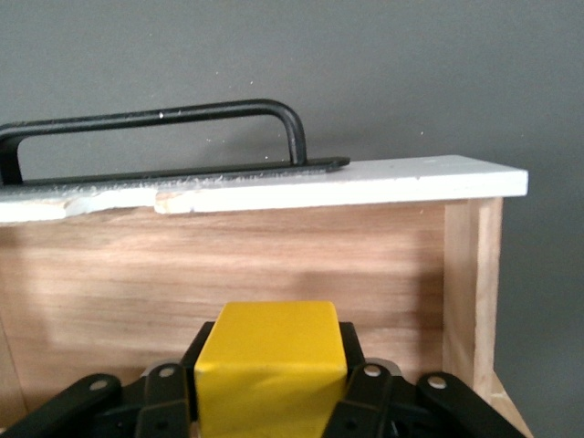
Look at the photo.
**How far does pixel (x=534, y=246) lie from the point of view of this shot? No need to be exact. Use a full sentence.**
The camera is separated from pixel (x=534, y=246) by 31 cm.

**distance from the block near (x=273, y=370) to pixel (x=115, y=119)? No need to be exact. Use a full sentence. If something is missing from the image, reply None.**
The real-world distance between the block near (x=273, y=370) and pixel (x=115, y=119) is approximately 14 cm.

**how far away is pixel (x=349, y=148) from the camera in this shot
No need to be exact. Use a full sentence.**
The camera's distance to pixel (x=349, y=148) comes out to 31 cm.

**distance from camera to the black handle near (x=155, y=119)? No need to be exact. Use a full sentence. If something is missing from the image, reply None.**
From the viewpoint of this photo, the black handle near (x=155, y=119) is 16 cm away.

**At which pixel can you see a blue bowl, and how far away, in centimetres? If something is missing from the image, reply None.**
None

